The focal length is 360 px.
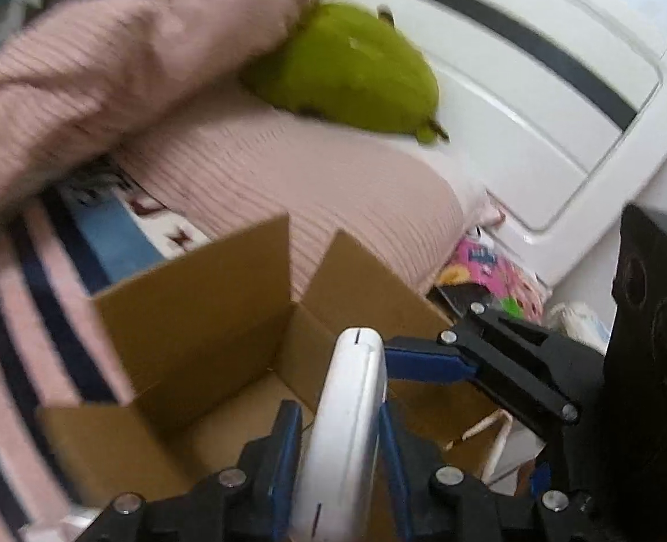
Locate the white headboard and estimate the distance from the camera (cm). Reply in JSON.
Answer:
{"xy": [533, 100], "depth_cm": 49.8}

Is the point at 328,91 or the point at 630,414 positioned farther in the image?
the point at 328,91

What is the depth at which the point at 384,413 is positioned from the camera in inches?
3.96

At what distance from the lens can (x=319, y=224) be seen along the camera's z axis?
1.227 ft

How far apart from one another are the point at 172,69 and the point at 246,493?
1.510 ft

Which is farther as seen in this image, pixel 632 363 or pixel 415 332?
pixel 415 332

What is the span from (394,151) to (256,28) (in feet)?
0.897

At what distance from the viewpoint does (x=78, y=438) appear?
0.108 metres

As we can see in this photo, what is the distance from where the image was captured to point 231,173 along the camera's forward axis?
0.409m

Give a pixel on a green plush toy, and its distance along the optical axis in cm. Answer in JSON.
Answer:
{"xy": [346, 76], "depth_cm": 48.1}

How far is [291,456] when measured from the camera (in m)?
0.089

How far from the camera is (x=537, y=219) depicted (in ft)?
1.858

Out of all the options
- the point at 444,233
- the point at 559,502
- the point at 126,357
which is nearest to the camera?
the point at 559,502

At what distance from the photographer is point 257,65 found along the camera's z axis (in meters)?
0.513

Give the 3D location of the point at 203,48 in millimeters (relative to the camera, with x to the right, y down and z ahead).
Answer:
(-162, -288, 366)

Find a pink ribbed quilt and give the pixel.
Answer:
(69,81)

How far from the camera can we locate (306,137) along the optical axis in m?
0.504

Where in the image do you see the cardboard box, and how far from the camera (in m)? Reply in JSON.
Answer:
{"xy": [203, 342], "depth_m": 0.205}

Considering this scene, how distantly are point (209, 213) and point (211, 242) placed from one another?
0.240 metres

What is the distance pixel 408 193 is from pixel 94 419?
40.8cm

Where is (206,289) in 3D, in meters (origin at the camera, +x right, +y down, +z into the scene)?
(-0.071, 0.009, 0.189)
